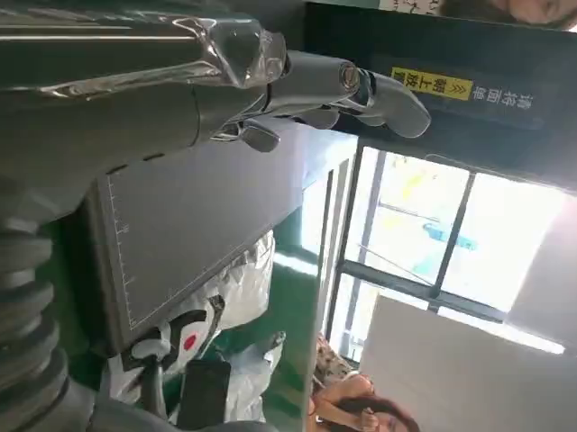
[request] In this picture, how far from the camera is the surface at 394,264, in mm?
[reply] 3491 mm
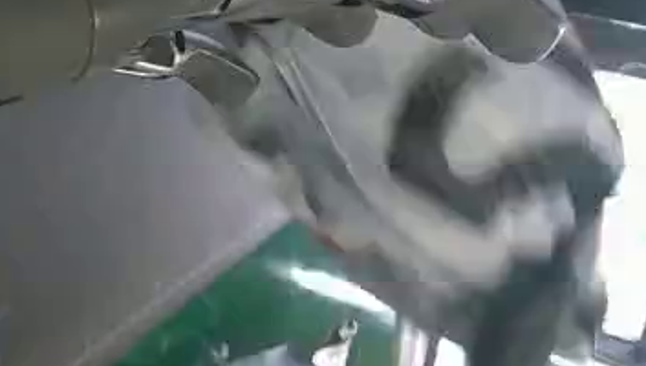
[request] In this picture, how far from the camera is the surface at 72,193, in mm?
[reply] 322 mm
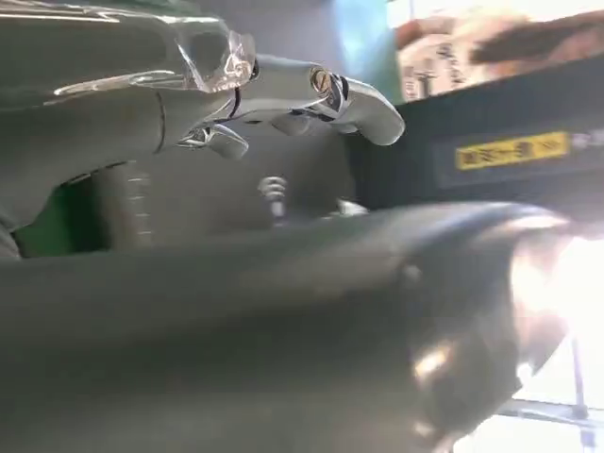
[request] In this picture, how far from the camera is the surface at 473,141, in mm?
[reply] 412 mm
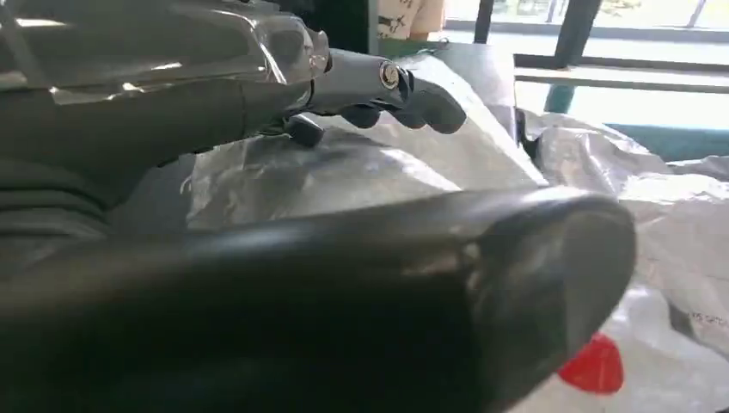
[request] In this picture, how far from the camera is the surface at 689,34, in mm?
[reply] 2336 mm
